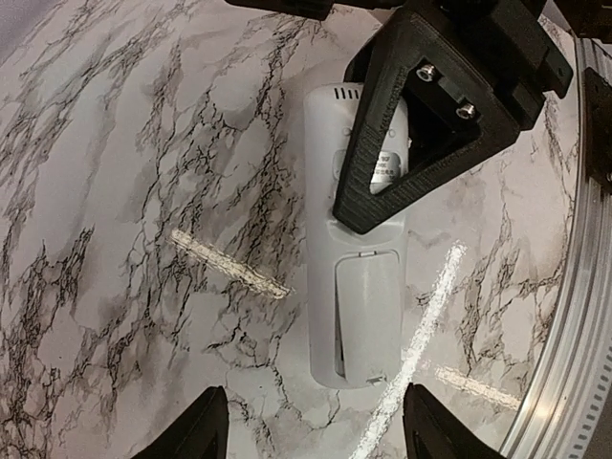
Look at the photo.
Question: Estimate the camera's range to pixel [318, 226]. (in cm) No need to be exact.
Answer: ~13 cm

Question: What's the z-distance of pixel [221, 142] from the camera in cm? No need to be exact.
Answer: ~24 cm

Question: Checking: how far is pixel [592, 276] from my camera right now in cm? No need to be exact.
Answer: ~24 cm

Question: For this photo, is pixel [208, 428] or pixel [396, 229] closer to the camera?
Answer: Pixel [208, 428]

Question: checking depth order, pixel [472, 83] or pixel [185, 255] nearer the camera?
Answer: Pixel [472, 83]

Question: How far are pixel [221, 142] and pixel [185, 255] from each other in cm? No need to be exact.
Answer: ~9 cm

